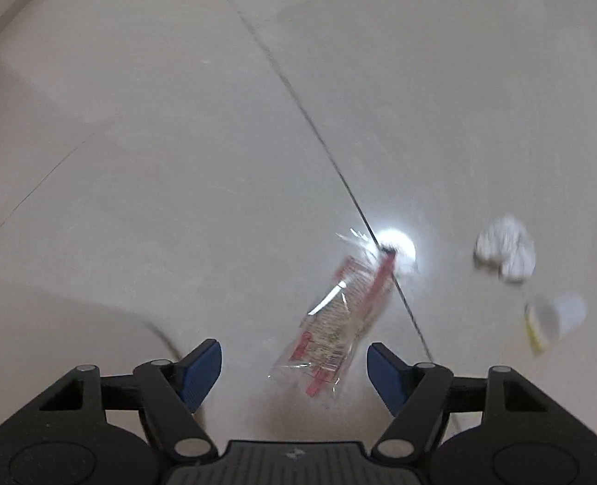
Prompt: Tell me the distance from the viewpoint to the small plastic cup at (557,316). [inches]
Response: 8.1

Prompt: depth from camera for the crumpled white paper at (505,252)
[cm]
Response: 24.2

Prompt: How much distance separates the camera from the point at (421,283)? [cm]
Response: 26.9

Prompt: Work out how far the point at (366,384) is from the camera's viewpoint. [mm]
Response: 261

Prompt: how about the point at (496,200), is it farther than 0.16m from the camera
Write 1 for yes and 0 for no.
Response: 1

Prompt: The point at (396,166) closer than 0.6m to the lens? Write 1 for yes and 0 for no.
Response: 1

